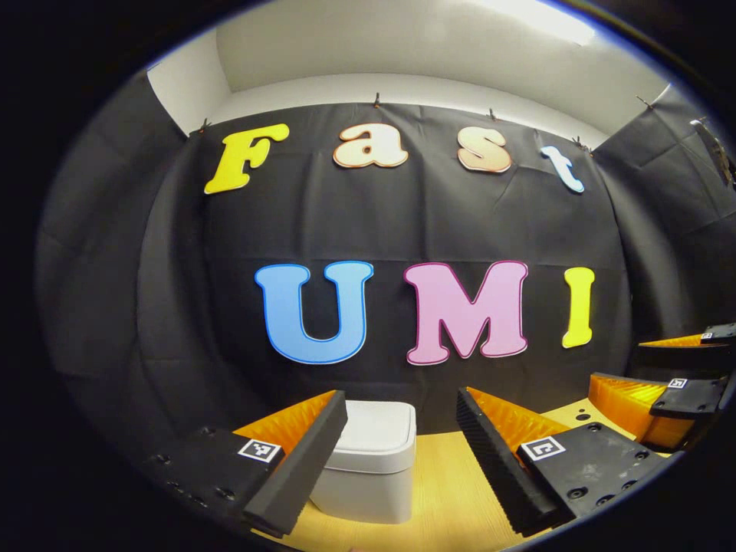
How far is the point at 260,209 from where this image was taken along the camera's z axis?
2.244ft

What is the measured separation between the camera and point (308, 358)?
63.5 cm

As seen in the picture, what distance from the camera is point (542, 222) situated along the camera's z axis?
592 millimetres

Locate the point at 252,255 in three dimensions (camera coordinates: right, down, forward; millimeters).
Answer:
(-346, -70, 672)

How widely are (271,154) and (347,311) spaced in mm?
660

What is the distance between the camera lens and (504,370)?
58.0 centimetres

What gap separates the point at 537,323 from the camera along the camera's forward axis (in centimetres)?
57.4

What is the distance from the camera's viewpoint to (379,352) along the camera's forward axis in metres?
0.632

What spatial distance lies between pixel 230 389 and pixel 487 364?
83.3cm

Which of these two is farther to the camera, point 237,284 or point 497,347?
point 237,284

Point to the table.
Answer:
(446, 491)

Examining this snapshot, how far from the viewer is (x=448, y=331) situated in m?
0.609

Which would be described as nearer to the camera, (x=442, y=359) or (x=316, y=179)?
(x=442, y=359)

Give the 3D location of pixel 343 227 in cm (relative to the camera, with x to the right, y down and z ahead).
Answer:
(-7.1, -15.3, 66.5)

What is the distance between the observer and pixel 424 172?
2.153 feet

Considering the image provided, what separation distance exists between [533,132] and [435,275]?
2.576ft

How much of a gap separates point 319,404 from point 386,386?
0.580 meters
